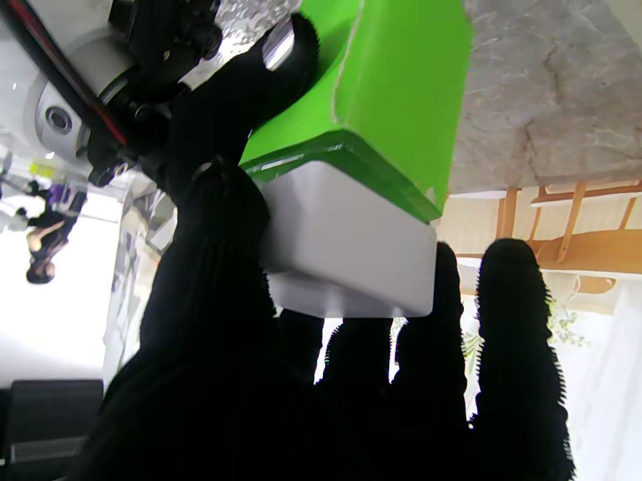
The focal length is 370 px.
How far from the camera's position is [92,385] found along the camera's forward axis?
11.496ft

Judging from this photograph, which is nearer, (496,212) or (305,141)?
(305,141)

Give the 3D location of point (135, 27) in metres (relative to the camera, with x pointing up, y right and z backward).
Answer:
(0.097, -0.084, -0.173)

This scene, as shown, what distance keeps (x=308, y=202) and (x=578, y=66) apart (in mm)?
286

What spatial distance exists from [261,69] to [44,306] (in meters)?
3.94

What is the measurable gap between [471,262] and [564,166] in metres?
0.22

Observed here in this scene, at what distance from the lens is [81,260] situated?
3305 mm

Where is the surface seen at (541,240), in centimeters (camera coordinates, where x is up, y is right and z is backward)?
(0.1, 31.4, -50.1)

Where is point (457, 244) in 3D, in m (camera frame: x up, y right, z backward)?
(-0.006, 0.234, -0.613)

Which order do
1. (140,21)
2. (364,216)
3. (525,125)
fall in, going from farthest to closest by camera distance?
(525,125)
(140,21)
(364,216)

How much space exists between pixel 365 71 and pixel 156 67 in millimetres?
126

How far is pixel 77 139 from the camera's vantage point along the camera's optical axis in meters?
0.18

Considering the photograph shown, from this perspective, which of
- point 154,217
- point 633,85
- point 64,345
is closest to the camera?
point 633,85

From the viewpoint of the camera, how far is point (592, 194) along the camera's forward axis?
45.2cm

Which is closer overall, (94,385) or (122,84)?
(122,84)

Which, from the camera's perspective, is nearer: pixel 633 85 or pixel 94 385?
pixel 633 85

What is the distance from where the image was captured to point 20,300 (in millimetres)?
3144

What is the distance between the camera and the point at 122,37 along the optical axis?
7.12 inches

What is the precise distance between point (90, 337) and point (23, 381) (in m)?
0.62

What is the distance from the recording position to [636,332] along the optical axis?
343 millimetres

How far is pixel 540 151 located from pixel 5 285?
3.90 meters

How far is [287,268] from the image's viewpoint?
3.33 inches

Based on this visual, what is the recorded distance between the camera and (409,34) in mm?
123
